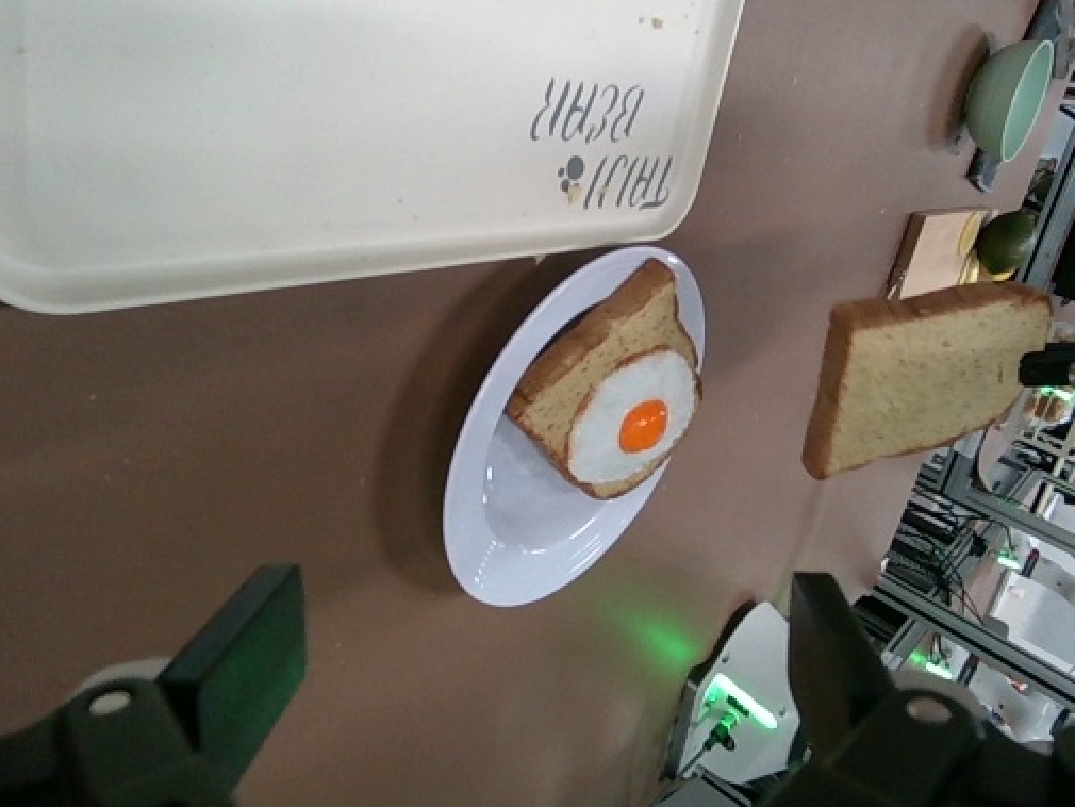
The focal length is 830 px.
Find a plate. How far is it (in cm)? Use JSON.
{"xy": [524, 531], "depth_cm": 47.1}
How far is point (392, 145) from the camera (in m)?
0.329
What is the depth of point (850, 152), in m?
0.703
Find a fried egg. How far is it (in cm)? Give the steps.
Location: (633, 418)
Opposite edges: (574, 478), (688, 364)
Size in pixels = √((688 - 574)² + (478 - 364)²) = 161 px
Real size ≈ 9.4 cm
Depth = focal length · real size / size in pixels = 830 · 9.4 / 161 = 48.5 cm
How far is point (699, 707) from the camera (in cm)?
88.4
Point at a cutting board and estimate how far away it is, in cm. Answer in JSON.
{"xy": [937, 243], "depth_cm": 96.6}
